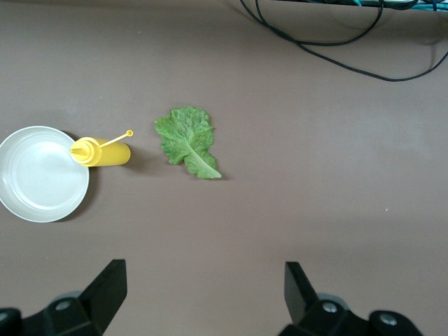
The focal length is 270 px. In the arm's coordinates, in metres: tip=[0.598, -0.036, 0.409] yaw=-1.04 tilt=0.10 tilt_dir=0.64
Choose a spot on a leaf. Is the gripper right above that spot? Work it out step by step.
Leaf: pixel (185, 129)
Where the gripper would land: (221, 194)
Error right in the image ≈ -0.070 m
Error up in the image ≈ 0.136 m
Image right, in the arm's axes = (cos(yaw), sin(yaw)) = (cos(-1.04), sin(-1.04)) = (0.506, -0.862)
Image up, in the arm's axes = (-sin(yaw), cos(yaw)) = (0.862, 0.506)
Move = error right * image right + error up * image up = -0.070 * (0.506, -0.862) + 0.136 * (0.862, 0.506) = (0.082, 0.129) m
Target = tip + move = (0.598, -0.036) + (0.082, 0.129) = (0.680, 0.093) m
Length of the move = sqrt(0.082^2 + 0.129^2) = 0.153 m
Lined up (within 0.02 m)? 0.153 >= 0.02, so no
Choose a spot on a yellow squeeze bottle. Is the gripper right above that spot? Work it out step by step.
Yellow squeeze bottle: pixel (92, 152)
Where the gripper would land: (221, 194)
Error right in the image ≈ -0.197 m
Error up in the image ≈ 0.087 m
Image right, in the arm's axes = (cos(yaw), sin(yaw)) = (cos(-1.04), sin(-1.04)) = (0.506, -0.862)
Image up, in the arm's axes = (-sin(yaw), cos(yaw)) = (0.862, 0.506)
Move = error right * image right + error up * image up = -0.197 * (0.506, -0.862) + 0.087 * (0.862, 0.506) = (-0.025, 0.214) m
Target = tip + move = (0.598, -0.036) + (-0.025, 0.214) = (0.573, 0.178) m
Length of the move = sqrt((-0.025)^2 + 0.214^2) = 0.215 m
Lined up (within 0.02 m)? 0.215 >= 0.02, so no
